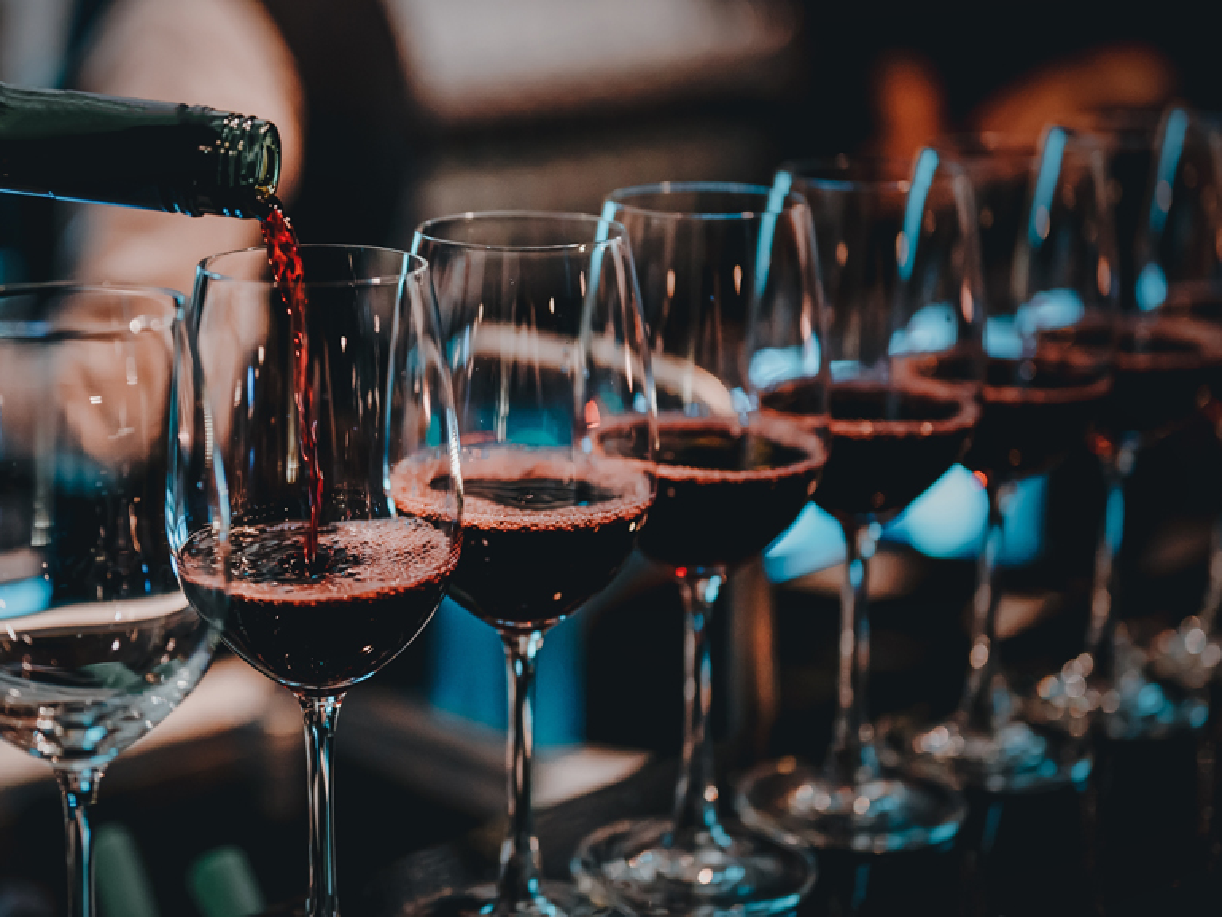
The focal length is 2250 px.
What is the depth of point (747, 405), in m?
0.674
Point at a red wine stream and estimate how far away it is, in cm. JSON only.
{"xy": [301, 362], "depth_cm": 55.8}
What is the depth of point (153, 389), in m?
0.578
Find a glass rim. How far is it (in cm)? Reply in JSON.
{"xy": [42, 325], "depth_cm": 57.3}
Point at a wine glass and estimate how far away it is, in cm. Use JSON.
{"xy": [719, 502], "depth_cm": 67.1}
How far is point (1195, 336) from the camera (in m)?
0.824
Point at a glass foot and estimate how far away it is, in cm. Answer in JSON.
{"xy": [692, 871], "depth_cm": 67.8}
